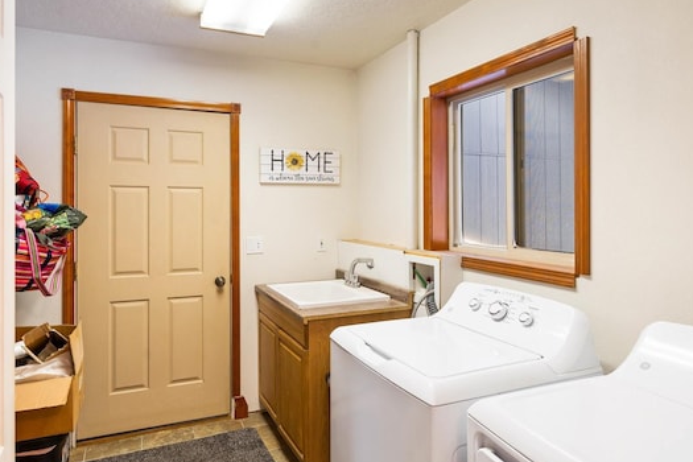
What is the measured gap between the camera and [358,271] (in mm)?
2971

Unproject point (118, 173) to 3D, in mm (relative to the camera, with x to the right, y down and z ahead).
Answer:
(-1393, -350, 2618)

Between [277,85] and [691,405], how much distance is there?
270 cm

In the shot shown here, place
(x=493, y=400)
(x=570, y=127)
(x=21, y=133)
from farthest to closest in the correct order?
(x=21, y=133), (x=570, y=127), (x=493, y=400)

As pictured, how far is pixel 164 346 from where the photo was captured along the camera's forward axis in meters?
2.78

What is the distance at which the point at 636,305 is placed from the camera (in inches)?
62.0

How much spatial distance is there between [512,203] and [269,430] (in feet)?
6.50

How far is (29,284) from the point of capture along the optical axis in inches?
65.8

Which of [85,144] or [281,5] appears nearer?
[281,5]

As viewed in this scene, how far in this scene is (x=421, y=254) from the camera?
240 cm

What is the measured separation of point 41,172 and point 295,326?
1.69 meters

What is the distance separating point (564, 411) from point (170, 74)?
270 centimetres

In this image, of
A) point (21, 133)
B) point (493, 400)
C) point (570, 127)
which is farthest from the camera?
point (21, 133)

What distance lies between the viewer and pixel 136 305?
8.88ft

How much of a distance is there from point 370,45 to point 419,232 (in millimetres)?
1225

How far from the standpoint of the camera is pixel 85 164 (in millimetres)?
2536

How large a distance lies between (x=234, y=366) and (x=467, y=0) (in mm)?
2560

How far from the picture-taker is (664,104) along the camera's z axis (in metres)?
1.47

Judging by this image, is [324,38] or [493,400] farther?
[324,38]

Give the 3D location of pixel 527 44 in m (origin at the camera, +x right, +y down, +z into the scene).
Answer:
(0.77, -0.80, 1.93)

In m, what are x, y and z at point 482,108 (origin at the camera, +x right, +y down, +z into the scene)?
(0.73, -0.66, 2.42)

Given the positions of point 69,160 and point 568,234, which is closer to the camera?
point 568,234

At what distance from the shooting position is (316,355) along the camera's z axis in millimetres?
2248
